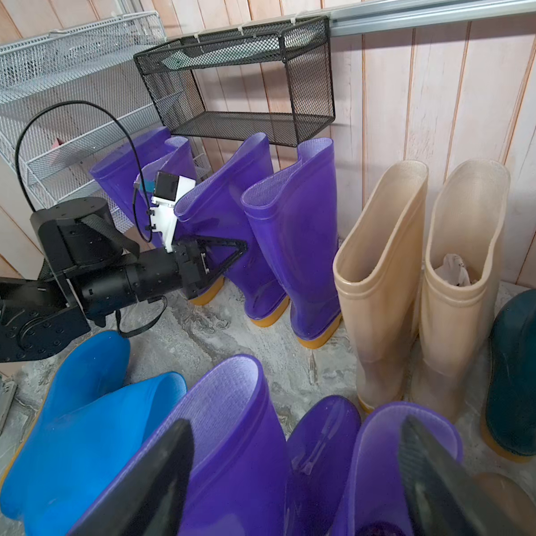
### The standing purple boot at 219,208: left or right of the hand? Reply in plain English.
Going by the photo, left.

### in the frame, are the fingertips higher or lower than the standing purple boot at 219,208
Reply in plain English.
In the frame, the fingertips appear lower than the standing purple boot at 219,208.

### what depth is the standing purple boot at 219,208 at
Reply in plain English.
Estimated at 14.9 inches.

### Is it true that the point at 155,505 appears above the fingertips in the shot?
No.

